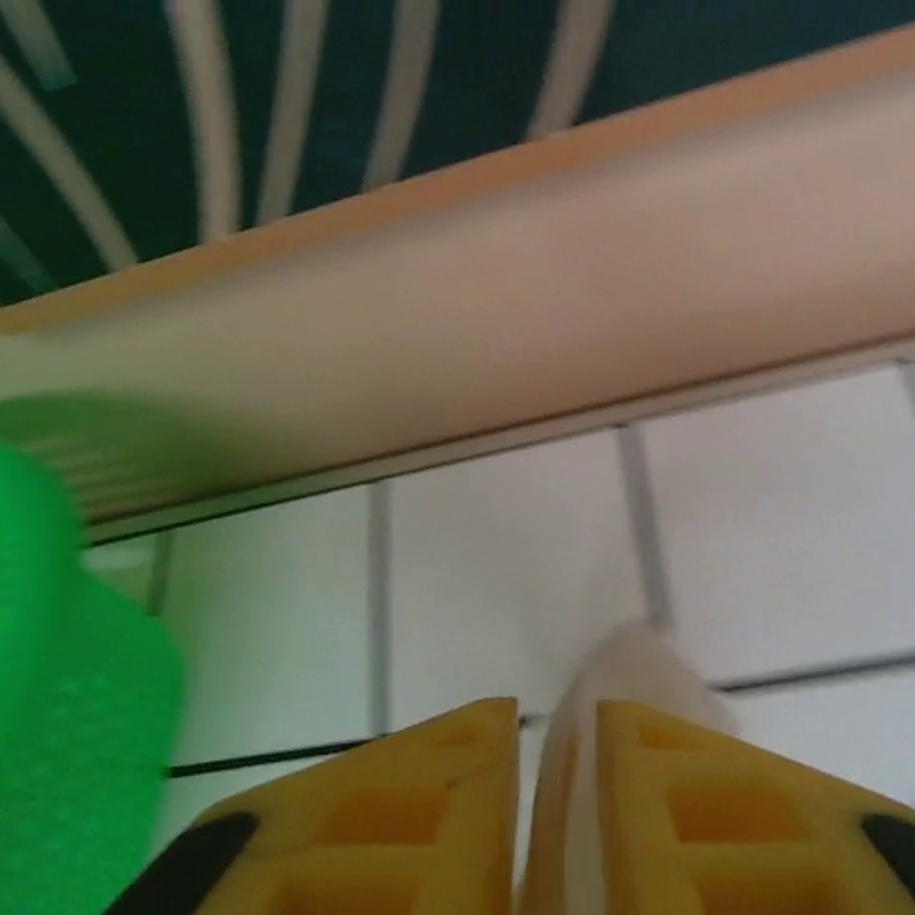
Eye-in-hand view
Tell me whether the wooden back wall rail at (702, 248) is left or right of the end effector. right
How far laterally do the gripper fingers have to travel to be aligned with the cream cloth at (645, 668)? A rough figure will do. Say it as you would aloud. three centimetres to the right
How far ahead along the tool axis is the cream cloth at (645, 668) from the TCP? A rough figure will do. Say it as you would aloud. eleven centimetres
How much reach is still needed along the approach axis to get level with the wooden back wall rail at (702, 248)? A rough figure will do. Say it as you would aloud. sixteen centimetres
